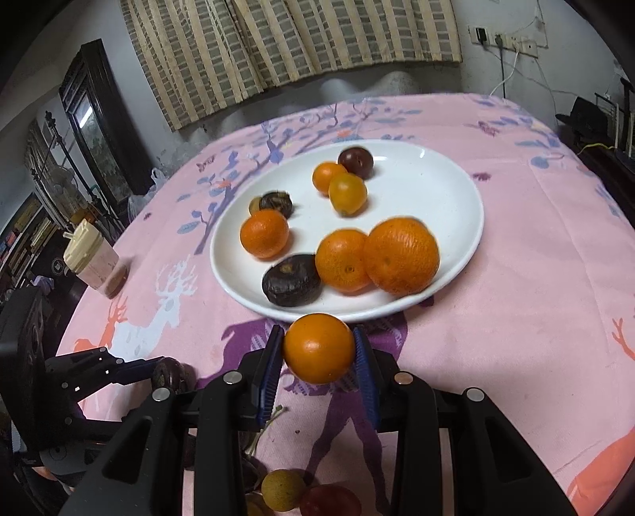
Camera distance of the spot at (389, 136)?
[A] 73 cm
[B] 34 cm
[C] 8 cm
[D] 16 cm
B
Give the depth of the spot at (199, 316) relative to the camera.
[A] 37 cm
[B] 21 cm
B
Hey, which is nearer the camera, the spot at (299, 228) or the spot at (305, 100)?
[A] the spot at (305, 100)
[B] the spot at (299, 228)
B
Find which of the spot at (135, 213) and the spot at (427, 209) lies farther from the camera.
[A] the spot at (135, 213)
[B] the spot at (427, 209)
A
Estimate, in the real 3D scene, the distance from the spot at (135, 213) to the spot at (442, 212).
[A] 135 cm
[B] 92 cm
A
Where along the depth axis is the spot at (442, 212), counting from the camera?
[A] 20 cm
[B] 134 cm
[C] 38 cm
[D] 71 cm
A
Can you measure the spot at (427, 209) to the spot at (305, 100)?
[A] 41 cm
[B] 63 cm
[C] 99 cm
C
